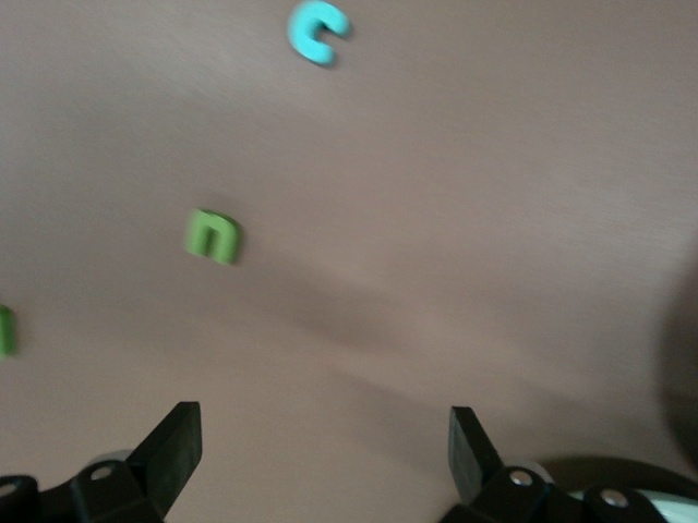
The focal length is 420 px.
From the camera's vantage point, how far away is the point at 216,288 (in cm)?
23.1

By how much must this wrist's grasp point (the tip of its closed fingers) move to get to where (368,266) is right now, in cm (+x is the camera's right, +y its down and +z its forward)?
(1.8, -6.2, 5.3)

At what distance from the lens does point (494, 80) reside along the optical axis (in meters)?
0.192

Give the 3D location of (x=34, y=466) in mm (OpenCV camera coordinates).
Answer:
(-208, 131, 274)

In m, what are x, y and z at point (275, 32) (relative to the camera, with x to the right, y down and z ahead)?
(-0.037, -0.111, 0.199)

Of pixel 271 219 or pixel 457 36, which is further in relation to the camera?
pixel 271 219

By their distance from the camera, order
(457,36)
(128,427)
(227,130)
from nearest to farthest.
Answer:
1. (457,36)
2. (227,130)
3. (128,427)

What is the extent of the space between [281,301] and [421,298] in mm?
74

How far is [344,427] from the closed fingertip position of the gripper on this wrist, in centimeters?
8.1

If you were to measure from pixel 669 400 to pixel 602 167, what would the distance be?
0.125 meters

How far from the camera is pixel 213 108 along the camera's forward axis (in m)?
0.210

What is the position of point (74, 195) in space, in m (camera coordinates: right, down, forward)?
(-0.152, -0.039, 0.230)

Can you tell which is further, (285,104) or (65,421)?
(65,421)

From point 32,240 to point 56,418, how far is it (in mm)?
114

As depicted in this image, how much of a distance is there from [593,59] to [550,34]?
2.2 cm

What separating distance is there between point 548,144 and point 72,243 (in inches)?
10.06

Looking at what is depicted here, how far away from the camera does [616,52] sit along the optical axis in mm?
184

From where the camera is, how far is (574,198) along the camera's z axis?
7.83 inches

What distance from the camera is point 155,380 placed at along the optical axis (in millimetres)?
248

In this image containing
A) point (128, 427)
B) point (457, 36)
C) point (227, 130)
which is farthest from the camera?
point (128, 427)

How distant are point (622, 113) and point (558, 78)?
3.3 cm

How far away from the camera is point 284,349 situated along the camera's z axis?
23.4 cm

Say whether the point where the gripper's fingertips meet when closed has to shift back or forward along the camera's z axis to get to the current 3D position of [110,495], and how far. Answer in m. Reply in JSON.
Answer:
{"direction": "back", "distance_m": 0.070}

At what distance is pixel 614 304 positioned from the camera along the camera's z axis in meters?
0.207

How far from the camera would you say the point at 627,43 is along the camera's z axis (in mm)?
183

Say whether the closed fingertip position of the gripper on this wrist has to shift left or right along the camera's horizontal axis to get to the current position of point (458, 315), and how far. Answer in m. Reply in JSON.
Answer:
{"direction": "right", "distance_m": 0.065}
